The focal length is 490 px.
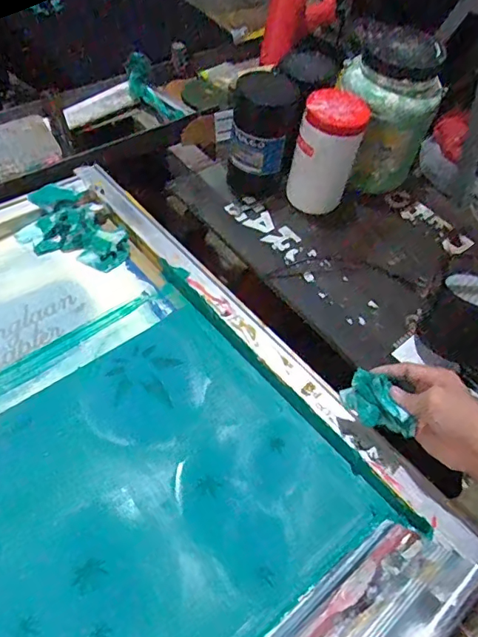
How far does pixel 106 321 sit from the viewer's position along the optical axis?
0.65m

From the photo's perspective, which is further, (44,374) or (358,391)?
(44,374)

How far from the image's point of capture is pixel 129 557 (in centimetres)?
47.6

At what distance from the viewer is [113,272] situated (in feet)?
2.31

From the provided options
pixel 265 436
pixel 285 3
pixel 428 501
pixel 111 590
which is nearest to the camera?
pixel 111 590

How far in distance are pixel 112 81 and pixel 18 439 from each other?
2.240 ft

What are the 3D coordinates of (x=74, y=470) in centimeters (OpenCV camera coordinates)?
(-17.6, 16.3, 52.6)

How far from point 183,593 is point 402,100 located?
2.326 ft

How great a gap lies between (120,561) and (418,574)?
0.28 m

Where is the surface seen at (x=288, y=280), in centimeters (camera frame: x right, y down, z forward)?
(7.4, -5.7, 74.1)

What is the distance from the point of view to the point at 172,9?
38.80 inches

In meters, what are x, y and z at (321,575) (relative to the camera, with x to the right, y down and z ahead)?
(0.081, 0.252, 0.471)

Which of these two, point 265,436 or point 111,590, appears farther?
point 265,436

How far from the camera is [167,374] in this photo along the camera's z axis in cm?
60.8

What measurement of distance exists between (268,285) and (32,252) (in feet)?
1.14

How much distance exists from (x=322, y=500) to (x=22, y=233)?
21.97 inches

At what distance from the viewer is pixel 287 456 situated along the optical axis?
21.55 inches

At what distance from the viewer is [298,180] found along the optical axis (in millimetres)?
797

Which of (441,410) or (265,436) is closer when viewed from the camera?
(441,410)

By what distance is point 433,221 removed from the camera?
0.85m

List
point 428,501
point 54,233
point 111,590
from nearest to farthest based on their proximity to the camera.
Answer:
1. point 111,590
2. point 428,501
3. point 54,233

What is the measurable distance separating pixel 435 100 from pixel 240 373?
521 millimetres

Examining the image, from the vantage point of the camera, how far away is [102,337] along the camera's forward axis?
0.63 meters
